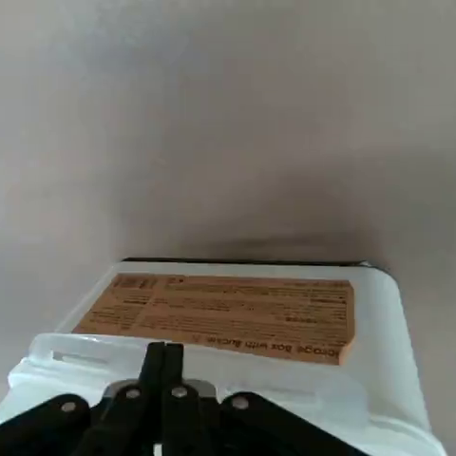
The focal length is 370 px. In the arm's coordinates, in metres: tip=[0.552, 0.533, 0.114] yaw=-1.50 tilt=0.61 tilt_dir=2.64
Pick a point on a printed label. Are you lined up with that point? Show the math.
Printed label: at (234, 313)
Where the gripper would land if it went straight down: (232, 225)
Error right in the picture ≈ 0.017 m
Error up in the picture ≈ -0.017 m
Picture right, in the arm's axes = (cos(yaw), sin(yaw)) = (cos(-1.50), sin(-1.50)) = (0.071, -0.997)
Picture up, in the arm's axes = (-sin(yaw), cos(yaw)) = (0.997, 0.071)
Move = error right · picture right + error up · picture up = 0.017 · (0.071, -0.997) + (-0.017) · (0.997, 0.071) = (-0.016, -0.018) m
Target = tip + move = (0.552, 0.533) + (-0.016, -0.018) = (0.536, 0.515) m
Distance to move = √((-0.016)² + (-0.018)²) = 0.024 m
Lined up (within 0.02 m)? 0.024 ≥ 0.02, so no
